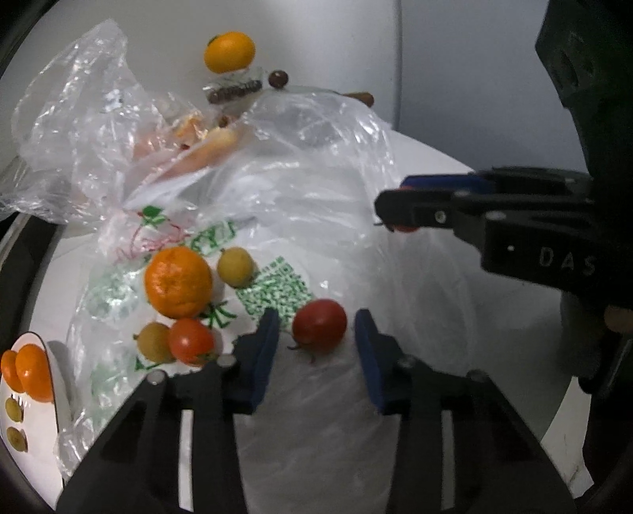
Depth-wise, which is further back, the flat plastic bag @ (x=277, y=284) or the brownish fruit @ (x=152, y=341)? The flat plastic bag is more distant.
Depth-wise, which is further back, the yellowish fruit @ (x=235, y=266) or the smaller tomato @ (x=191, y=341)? The yellowish fruit is more distant.
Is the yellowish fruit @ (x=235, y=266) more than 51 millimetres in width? nope
